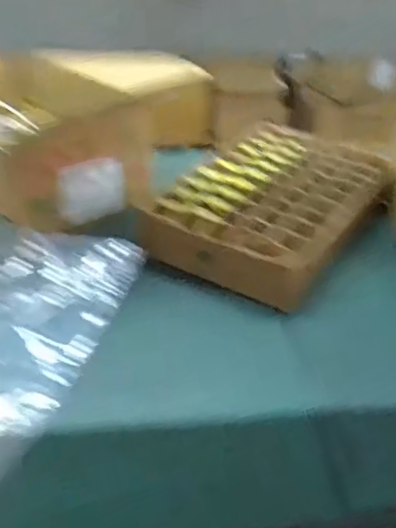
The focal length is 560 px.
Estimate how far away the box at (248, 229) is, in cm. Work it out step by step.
Edge pixels: (139, 237), (390, 166)
Physical size ≈ 39.8 cm
Size in the image = √((390 - 139)² + (237 - 166)²) = 261 px
Depth = focal length · physical size / size in the image = 560 · 39.8 / 261 = 85.4 cm
